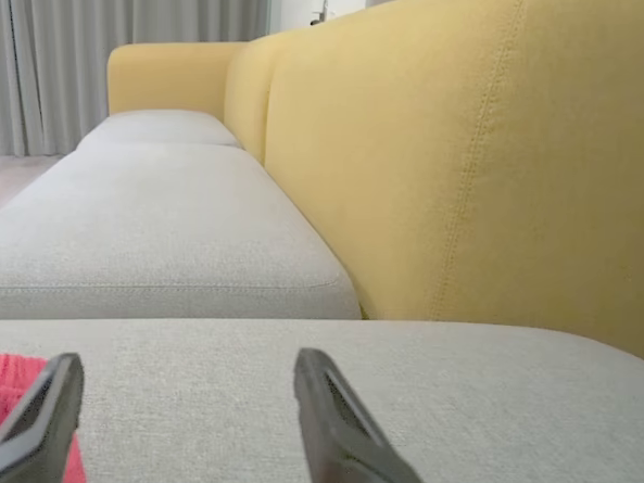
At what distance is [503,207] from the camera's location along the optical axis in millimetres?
607

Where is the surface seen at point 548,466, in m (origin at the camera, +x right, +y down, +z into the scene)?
(0.127, 0.128, 0.325)

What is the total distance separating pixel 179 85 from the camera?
275.7cm

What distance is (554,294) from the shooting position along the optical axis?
63.8cm

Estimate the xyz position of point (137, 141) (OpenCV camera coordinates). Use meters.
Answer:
(-0.543, -0.305, 1.580)

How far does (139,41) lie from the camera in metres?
3.341

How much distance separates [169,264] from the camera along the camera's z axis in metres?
0.637

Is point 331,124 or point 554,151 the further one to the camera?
point 331,124

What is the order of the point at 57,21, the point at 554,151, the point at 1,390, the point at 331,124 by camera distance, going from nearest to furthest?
the point at 1,390 → the point at 554,151 → the point at 331,124 → the point at 57,21

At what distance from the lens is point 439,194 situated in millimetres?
631

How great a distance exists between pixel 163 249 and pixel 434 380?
0.395m

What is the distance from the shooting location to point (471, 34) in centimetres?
61.6

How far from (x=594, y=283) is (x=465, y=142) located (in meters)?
0.207

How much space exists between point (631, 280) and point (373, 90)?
1.268ft

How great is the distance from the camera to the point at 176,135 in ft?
5.775

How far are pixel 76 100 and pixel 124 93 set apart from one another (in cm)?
72.1

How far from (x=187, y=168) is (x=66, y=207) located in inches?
15.66

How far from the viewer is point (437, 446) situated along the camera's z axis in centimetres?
32.0

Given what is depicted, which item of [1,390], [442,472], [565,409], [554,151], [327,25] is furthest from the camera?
[327,25]

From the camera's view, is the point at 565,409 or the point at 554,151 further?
the point at 554,151

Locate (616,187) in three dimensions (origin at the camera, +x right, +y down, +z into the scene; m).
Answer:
(0.279, -0.048, 0.618)

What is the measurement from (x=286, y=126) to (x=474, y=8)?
0.762 metres

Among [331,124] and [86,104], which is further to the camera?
[86,104]
